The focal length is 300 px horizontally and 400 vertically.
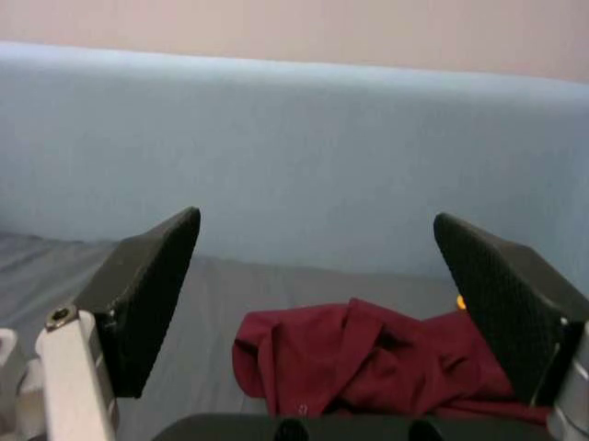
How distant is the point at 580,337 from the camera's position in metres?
0.071

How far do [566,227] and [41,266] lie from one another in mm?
1175

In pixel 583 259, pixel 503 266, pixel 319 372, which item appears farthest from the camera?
pixel 583 259

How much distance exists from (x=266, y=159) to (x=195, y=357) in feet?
1.222

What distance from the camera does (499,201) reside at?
2.284 feet

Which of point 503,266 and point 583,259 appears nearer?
point 503,266

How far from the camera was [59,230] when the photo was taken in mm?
779

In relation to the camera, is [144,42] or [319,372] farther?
[144,42]

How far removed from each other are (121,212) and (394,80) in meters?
0.703

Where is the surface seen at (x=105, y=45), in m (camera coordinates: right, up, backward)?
(-0.488, 0.348, -0.779)

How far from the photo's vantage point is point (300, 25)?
75.3cm

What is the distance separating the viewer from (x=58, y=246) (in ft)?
2.305

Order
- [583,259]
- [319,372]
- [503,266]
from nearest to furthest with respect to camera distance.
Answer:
[503,266] < [319,372] < [583,259]

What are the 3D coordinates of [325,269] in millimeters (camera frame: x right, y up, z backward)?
(80, -85, -706)

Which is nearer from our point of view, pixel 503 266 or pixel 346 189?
pixel 503 266

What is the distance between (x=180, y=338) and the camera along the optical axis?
495 mm

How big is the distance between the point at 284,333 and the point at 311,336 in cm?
4.0

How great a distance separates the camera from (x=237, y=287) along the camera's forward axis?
0.625 metres

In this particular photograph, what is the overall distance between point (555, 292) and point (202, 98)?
703 millimetres

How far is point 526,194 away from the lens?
689 mm

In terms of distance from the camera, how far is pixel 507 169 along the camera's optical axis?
0.678 metres

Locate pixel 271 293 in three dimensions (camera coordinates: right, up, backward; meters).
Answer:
(-0.041, -0.110, -0.611)

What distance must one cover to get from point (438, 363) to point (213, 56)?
0.722 metres
